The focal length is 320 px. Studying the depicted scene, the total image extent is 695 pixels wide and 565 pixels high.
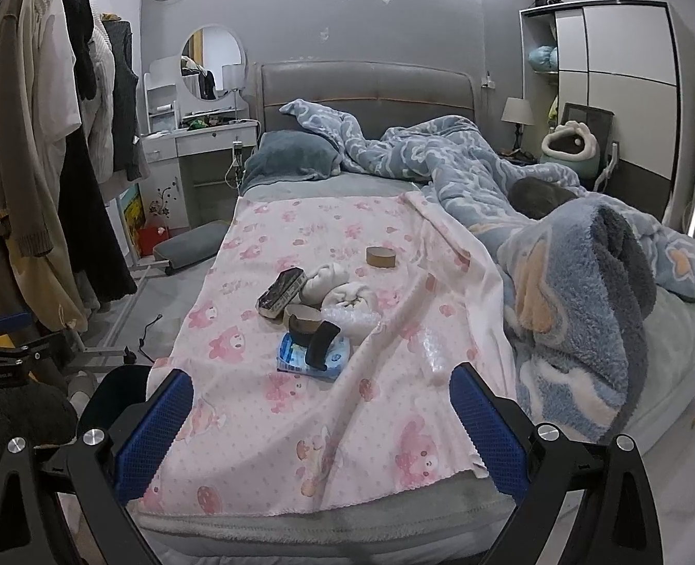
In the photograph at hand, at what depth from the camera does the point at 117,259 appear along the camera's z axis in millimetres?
684

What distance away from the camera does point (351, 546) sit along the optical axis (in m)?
0.184

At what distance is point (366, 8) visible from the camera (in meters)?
1.566

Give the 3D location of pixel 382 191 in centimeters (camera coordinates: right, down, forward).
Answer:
(11.7, -29.6, 101.0)

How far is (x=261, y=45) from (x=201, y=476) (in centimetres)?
221.2

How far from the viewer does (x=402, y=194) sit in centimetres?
89.8

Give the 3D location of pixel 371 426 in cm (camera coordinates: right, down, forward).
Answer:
(2.2, 12.5, 25.8)

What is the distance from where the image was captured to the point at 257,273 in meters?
0.522

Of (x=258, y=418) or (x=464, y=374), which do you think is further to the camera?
(x=258, y=418)

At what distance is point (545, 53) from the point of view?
169.9 centimetres

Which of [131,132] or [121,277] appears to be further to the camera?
[131,132]

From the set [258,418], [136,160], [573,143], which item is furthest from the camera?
[573,143]

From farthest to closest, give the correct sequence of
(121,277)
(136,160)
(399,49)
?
(399,49) → (136,160) → (121,277)

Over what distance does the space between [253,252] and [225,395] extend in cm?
36.4

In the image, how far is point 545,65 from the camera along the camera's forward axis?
176.4cm

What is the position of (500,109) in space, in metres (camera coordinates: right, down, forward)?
(1.258, -1.365, 2.065)

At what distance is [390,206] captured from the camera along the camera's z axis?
2.757 ft

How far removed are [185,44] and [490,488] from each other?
2404mm

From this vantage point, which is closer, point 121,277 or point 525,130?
point 121,277

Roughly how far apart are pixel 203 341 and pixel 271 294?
0.111 m

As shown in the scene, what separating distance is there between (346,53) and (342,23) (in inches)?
9.30

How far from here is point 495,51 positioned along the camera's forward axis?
6.014ft

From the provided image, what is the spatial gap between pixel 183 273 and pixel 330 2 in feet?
6.461
